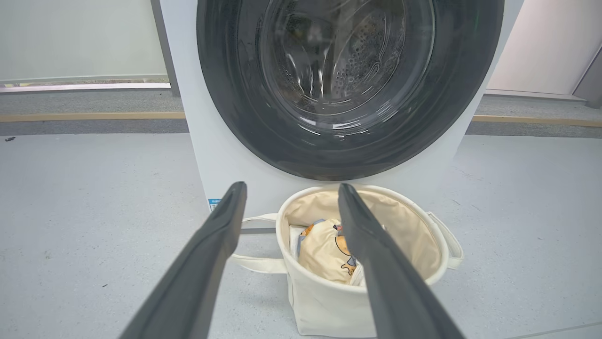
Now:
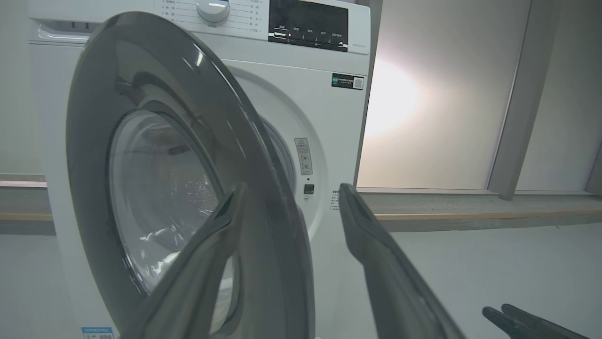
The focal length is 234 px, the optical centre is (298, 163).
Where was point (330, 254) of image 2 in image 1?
[452, 135]
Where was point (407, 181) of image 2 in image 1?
hidden
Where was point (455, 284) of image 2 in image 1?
[534, 183]
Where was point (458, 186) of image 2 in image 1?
[542, 89]
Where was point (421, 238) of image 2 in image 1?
[495, 141]
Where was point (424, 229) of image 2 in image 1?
[499, 132]
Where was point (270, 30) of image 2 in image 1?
out of view
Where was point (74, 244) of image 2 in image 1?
[205, 115]
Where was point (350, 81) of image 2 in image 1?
out of view
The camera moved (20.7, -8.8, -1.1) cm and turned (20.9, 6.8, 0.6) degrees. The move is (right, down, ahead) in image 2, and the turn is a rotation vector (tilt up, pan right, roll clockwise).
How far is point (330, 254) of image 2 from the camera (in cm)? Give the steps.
Match in image 1: (452, 135)
Lens distortion: small
With the camera's turn undone = (452, 135) rotated by (-20.9, -6.8, -0.6) degrees = (418, 219)
Shift in x = 418 - 330 = 88 px
Pixels from centre = 418 - 298 = 120 px
Depth = (focal length × move right - pixels from centre × move ahead) / shift = (234 × 20.7 - 120 × (-1.1)) / 88 = (4843.8 - (-132)) / 88 = 4975.8 / 88 = 56.5 cm
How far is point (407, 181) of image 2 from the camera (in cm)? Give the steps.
Match in image 1: hidden, so can't triangulate
Depth ≈ 161.9 cm
